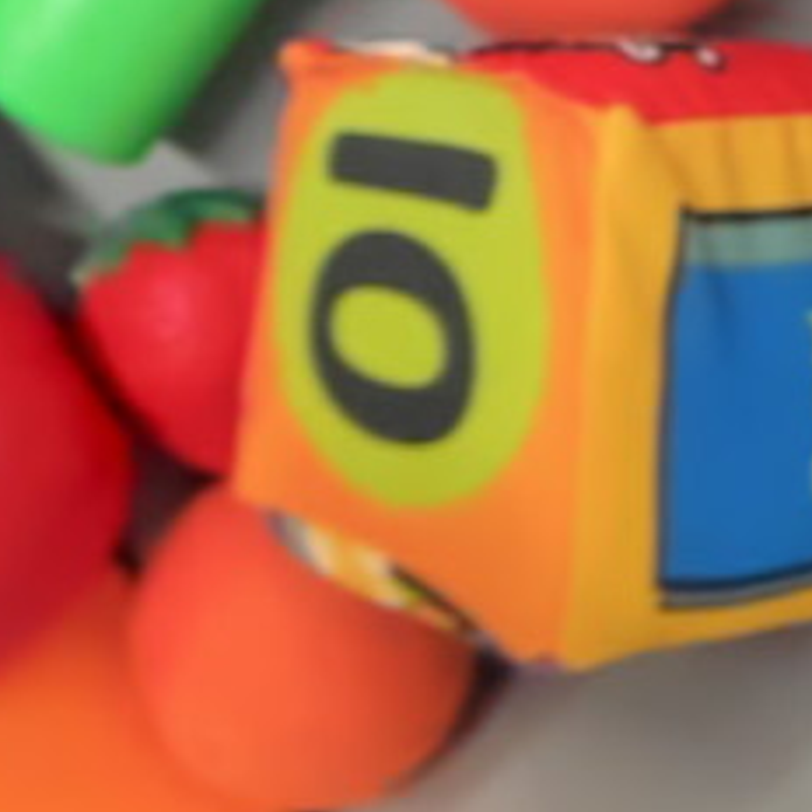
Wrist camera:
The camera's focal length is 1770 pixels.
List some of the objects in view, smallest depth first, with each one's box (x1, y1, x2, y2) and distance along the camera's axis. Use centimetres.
- red plastic apple: [77, 189, 262, 476], 28.6 cm
- orange ball: [130, 486, 476, 812], 28.8 cm

